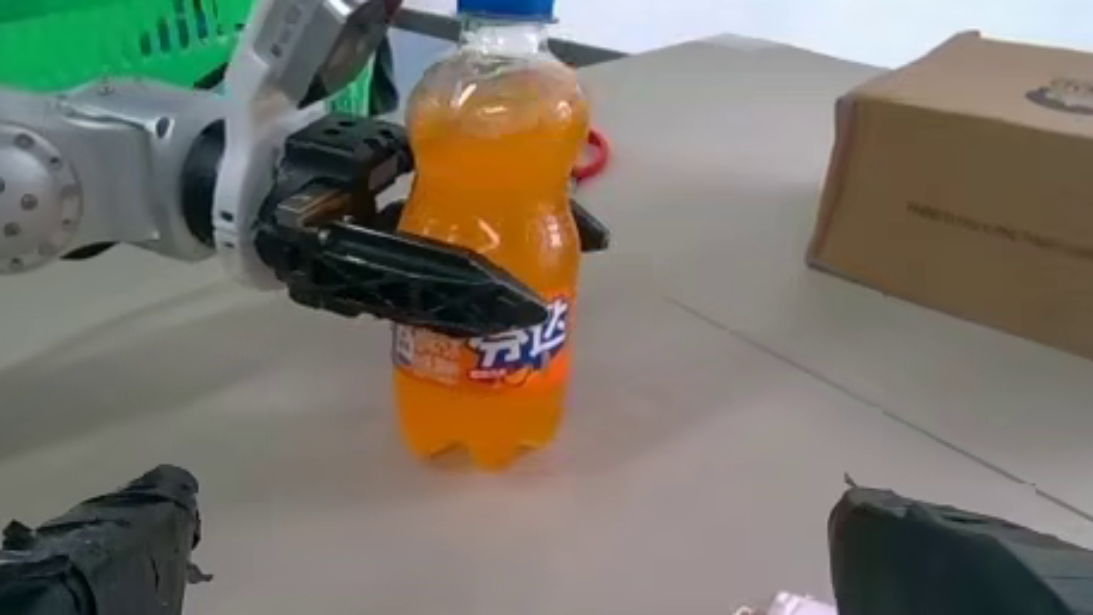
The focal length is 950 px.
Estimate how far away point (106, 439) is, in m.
0.361
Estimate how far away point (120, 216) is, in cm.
33.4
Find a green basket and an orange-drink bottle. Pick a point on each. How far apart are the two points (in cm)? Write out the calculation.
Green basket: pixel (144, 1), depth: about 60.4 cm
Orange-drink bottle: pixel (496, 111), depth: about 26.8 cm
Difference in the image plane: about 27.4 cm
Depth difference = 60.4 - 26.8 = 33.6 cm
Total distance = sqrt(difference in the image plane^2 + depth difference^2) = sqrt(27.4^2 + 33.6^2) = 43.4 cm
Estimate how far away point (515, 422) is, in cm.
32.1
